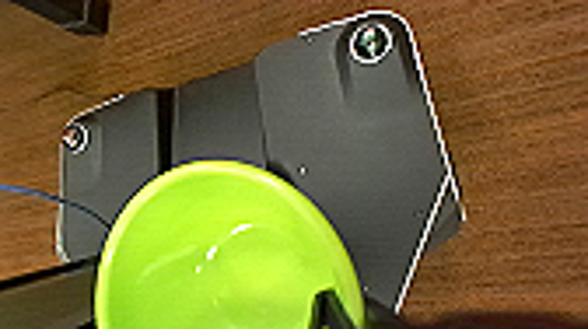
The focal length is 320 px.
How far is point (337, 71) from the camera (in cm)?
43.8
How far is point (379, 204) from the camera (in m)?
0.391
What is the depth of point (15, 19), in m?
0.986
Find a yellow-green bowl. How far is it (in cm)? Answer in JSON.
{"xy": [222, 257], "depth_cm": 17.0}
